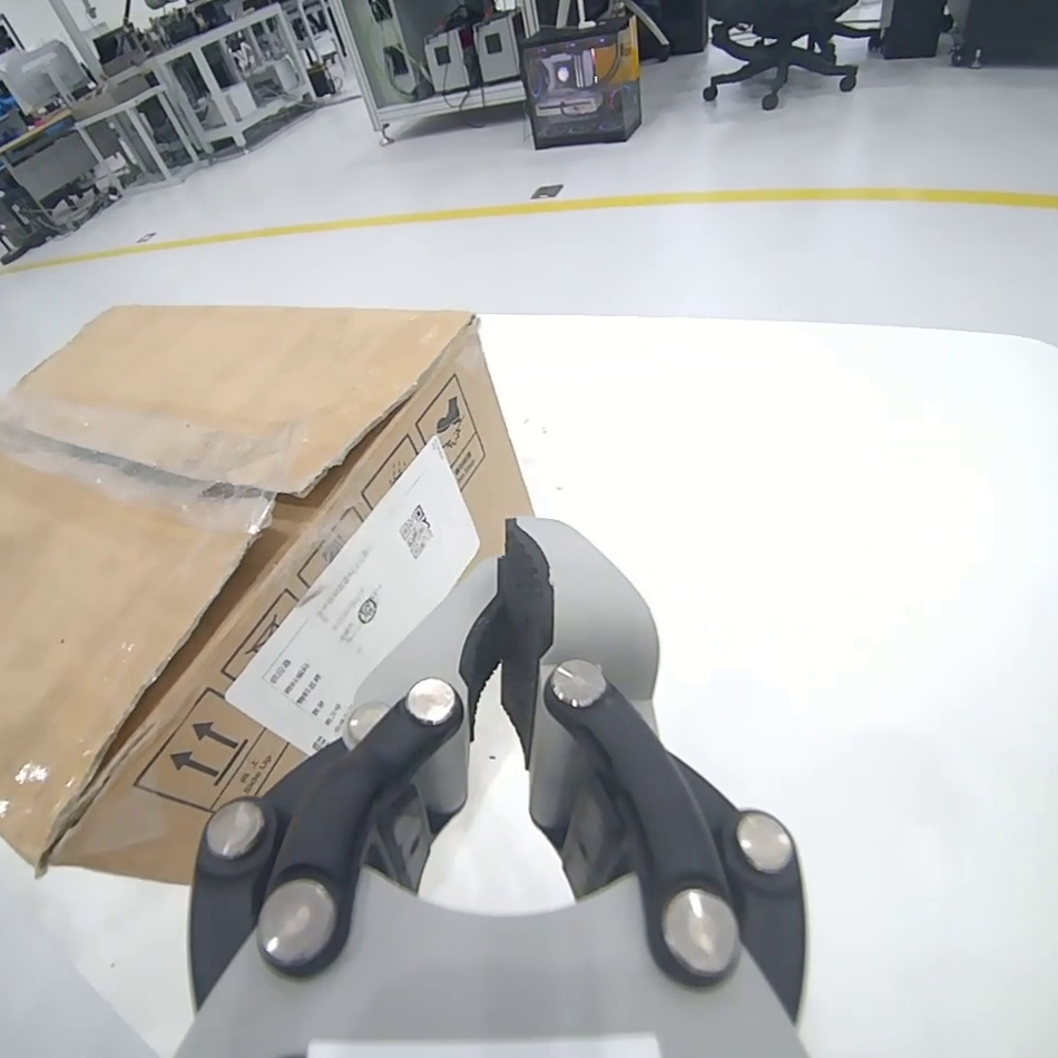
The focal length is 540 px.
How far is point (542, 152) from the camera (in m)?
2.34
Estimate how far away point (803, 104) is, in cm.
205.7
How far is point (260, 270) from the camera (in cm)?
233.3
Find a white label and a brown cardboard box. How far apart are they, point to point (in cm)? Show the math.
White label: at (404, 558), depth ≈ 22.8 cm
Brown cardboard box: at (64, 595), depth ≈ 18.9 cm
Gap across the image ≈ 11.6 cm
Depth gap = 22.8 - 18.9 = 3.9 cm
Total distance = sqrt(gap across the image^2 + depth gap^2) = sqrt(11.6^2 + 3.9^2) = 12.2 cm
